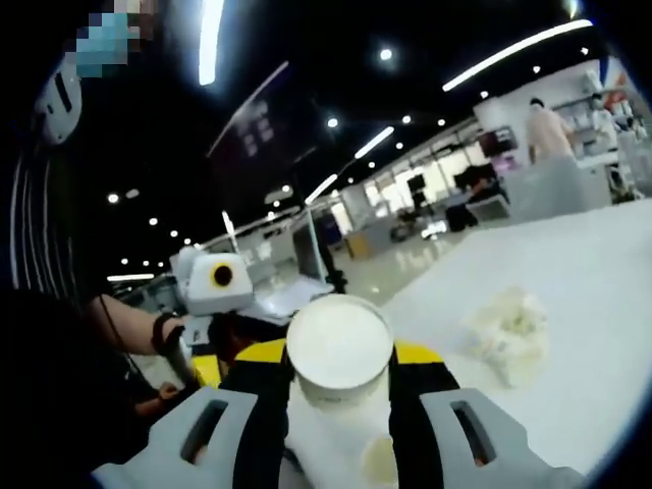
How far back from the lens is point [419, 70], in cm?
243 centimeters
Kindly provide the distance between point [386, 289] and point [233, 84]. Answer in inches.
134 inches
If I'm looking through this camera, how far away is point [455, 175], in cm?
439 centimeters
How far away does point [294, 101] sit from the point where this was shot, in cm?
51 centimeters
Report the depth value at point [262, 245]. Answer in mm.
5645 millimeters
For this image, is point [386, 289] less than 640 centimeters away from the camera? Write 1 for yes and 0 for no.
1
